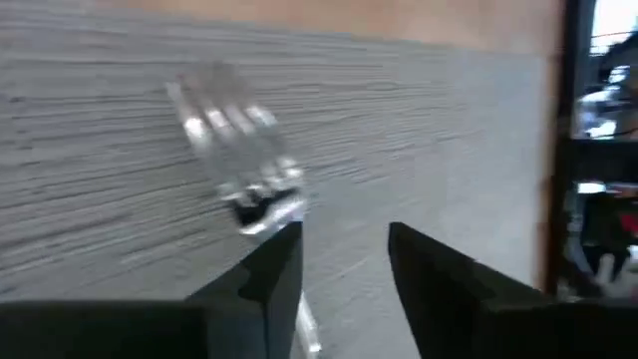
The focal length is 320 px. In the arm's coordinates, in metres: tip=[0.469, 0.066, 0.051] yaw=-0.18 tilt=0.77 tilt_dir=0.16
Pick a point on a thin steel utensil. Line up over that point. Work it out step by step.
Thin steel utensil: pixel (253, 170)
Where the gripper would land: (272, 216)
Offset right in the image ≈ -0.008 m
Offset up in the image ≈ 0.022 m
Image right, in the arm's axes = (cos(yaw), sin(yaw)) = (cos(-0.18), sin(-0.18)) = (0.984, -0.179)
Image up, in the arm's axes = (-sin(yaw), cos(yaw)) = (0.179, 0.984)
Move = offset right * image right + offset up * image up = -0.008 * (0.984, -0.179) + 0.022 * (0.179, 0.984) = (-0.004, 0.023) m
Target = tip + move = (0.469, 0.066) + (-0.004, 0.023) = (0.465, 0.089) m
Length of the move = sqrt((-0.004)^2 + 0.023^2) = 0.023 m
Lined up to begin with (within 0.02 m)? 0.023 >= 0.02, so no
